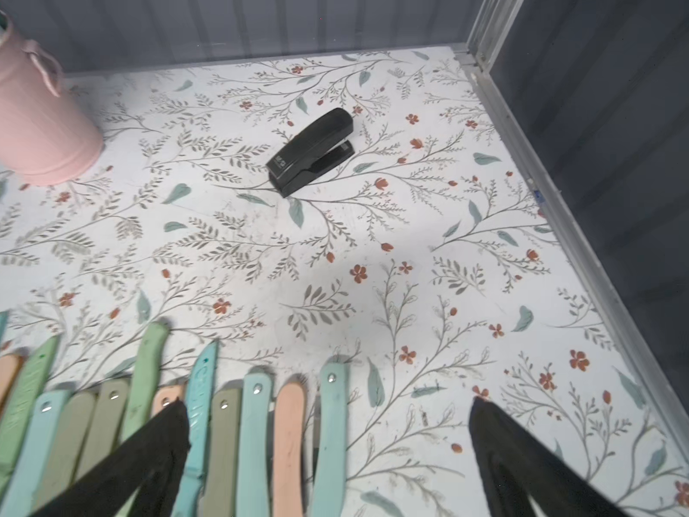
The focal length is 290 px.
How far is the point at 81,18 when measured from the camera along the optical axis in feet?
1.14

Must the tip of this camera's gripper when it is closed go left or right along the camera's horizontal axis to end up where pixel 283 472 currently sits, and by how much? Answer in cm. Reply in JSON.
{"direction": "left", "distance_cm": 4.2}

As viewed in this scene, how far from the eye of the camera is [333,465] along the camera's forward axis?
0.705 feet

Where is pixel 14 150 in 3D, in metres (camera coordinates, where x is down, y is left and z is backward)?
(-0.095, 0.312, -0.262)

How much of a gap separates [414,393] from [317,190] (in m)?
0.21

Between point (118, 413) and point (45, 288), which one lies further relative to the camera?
point (45, 288)

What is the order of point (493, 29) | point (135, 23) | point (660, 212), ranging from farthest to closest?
point (493, 29)
point (135, 23)
point (660, 212)

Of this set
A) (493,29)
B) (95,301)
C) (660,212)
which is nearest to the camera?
(95,301)

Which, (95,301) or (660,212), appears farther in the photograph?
(660,212)

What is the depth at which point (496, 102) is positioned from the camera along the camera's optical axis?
17.34 inches

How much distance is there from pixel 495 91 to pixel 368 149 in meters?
0.25

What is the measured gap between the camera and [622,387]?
0.829 ft

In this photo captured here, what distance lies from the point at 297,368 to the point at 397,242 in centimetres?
14.8

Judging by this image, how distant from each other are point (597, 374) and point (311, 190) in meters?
0.31

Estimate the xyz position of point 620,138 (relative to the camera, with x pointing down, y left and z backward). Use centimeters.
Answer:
(-11.5, -28.3, -30.4)

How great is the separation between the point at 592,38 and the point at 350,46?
30.0cm

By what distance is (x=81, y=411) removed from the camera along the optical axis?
0.21m

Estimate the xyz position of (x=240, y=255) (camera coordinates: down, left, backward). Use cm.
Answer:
(-0.3, 10.3, -28.2)

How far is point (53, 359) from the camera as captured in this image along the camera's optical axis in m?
0.23

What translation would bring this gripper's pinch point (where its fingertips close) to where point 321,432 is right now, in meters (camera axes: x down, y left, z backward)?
(0.075, 0.016, -0.128)

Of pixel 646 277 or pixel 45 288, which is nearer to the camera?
pixel 45 288

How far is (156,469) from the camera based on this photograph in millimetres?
78

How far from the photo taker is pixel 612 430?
238mm

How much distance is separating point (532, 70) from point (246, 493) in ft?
1.75

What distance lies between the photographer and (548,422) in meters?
0.24

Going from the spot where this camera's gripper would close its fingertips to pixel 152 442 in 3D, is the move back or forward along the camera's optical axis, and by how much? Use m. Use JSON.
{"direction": "back", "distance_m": 0.020}

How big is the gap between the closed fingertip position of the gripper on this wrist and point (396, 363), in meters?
0.16
